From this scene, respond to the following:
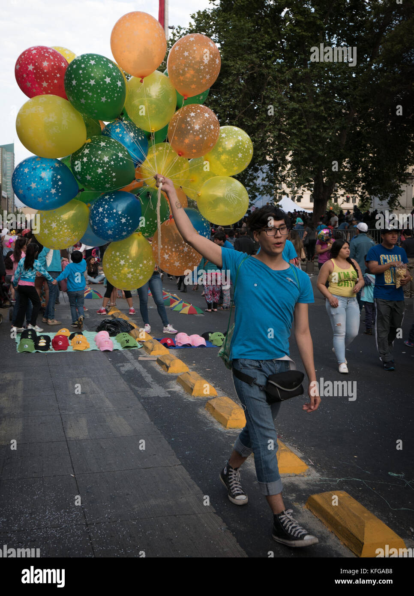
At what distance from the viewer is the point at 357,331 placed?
7.52 m

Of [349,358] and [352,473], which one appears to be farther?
[349,358]

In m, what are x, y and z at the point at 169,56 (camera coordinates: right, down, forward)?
(-0.28, -1.81, 4.05)

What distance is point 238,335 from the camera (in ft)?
11.4

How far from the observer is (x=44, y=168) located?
354cm

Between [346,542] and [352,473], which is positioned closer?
[346,542]

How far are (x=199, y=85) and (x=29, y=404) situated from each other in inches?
154

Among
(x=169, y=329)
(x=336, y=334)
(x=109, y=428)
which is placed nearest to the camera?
(x=109, y=428)

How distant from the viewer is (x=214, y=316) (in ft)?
41.7

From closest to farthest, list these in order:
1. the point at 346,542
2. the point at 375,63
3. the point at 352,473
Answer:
1. the point at 346,542
2. the point at 352,473
3. the point at 375,63

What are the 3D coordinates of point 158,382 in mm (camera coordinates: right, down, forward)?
(-639, 1106, 7094)

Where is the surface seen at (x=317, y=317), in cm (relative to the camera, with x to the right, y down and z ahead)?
(255, 44, 1251)

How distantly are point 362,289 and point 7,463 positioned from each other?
24.9 ft

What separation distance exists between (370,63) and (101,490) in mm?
22428

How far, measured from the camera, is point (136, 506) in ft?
12.3

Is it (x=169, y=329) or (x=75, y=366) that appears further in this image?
(x=169, y=329)

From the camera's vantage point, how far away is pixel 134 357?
8.54 m

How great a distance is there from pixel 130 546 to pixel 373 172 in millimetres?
24617

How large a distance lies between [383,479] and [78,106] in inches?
141

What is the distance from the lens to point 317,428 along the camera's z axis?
540 cm

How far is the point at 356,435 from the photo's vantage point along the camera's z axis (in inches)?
205

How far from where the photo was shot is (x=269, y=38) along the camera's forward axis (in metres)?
22.3
